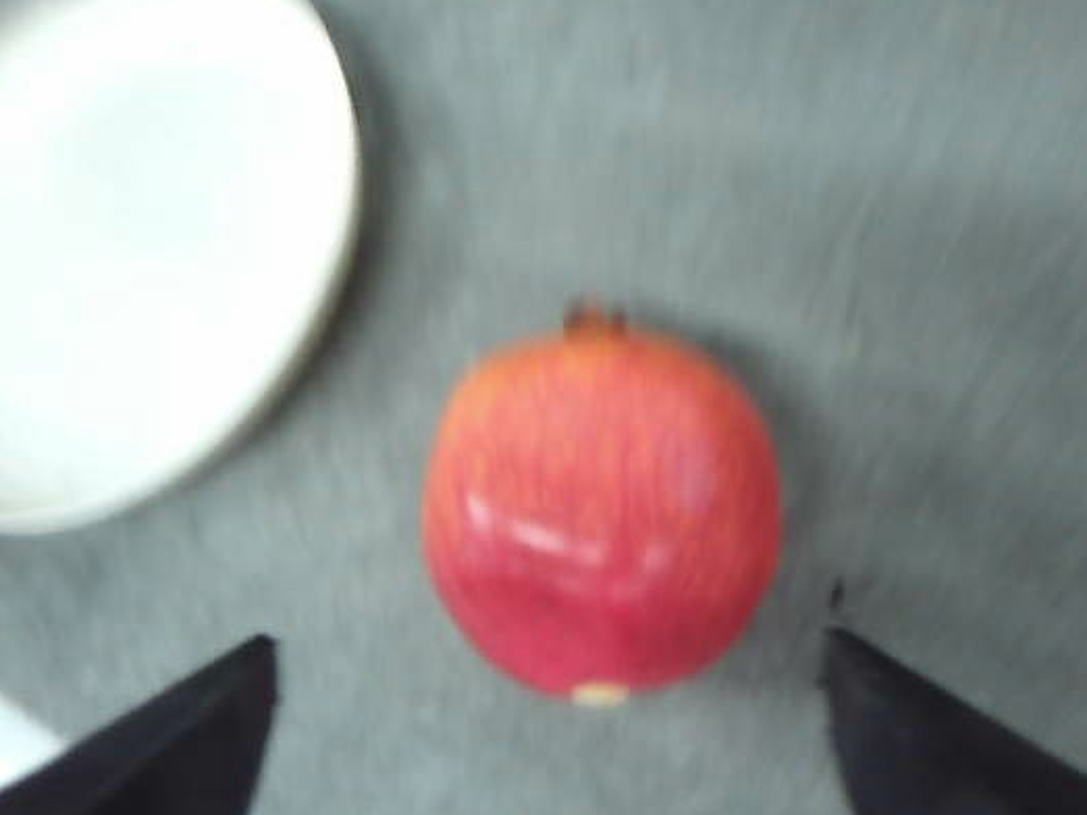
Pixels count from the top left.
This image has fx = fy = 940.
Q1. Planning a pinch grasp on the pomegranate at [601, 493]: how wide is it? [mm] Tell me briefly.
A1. Approximately 70 millimeters.

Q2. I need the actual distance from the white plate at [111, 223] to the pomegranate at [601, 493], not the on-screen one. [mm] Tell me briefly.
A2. About 242 millimeters, straight-line.

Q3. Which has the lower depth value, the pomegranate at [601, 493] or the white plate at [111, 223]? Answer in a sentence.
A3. Pretty sure it's the pomegranate.

